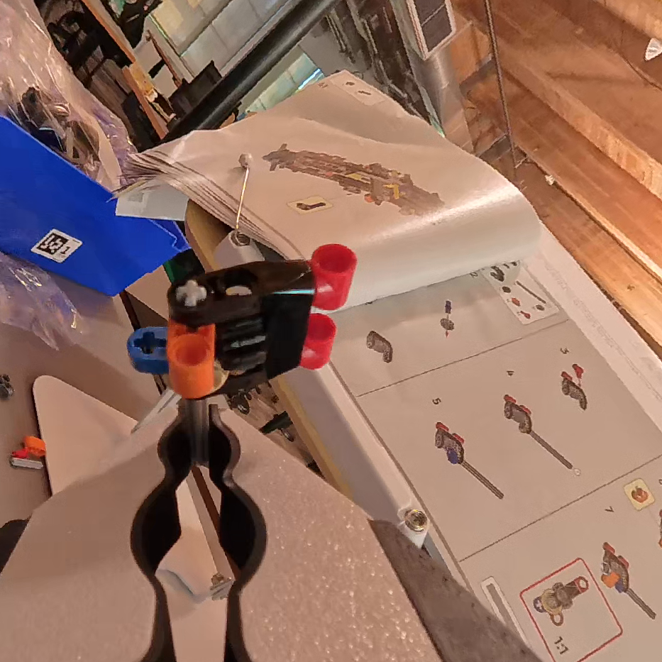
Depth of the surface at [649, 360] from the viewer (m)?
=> 0.492 m
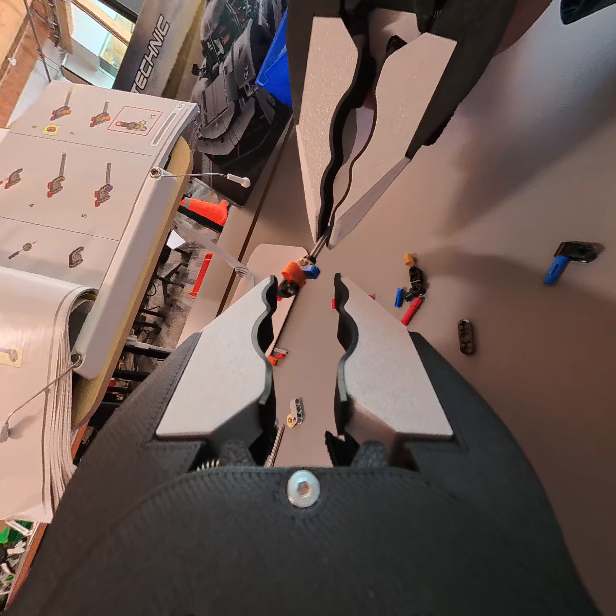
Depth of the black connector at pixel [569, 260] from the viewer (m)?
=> 0.147 m
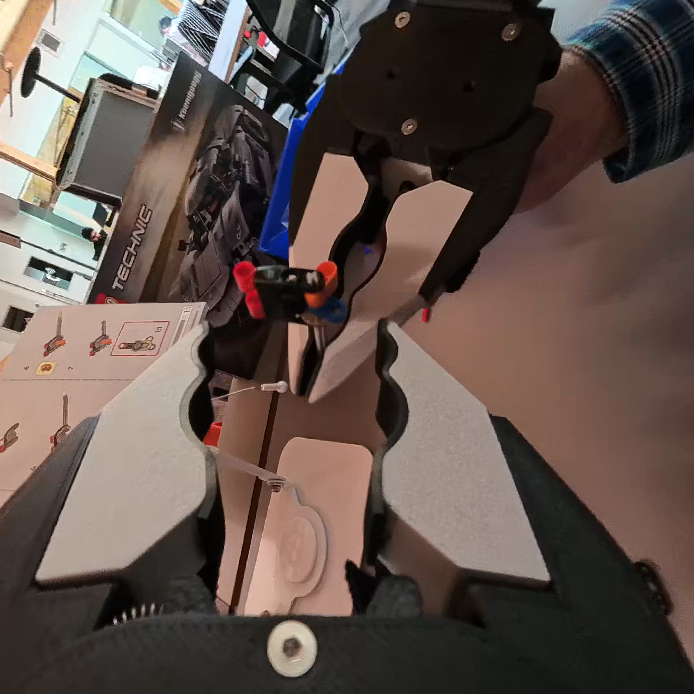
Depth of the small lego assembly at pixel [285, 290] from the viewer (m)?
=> 0.136 m
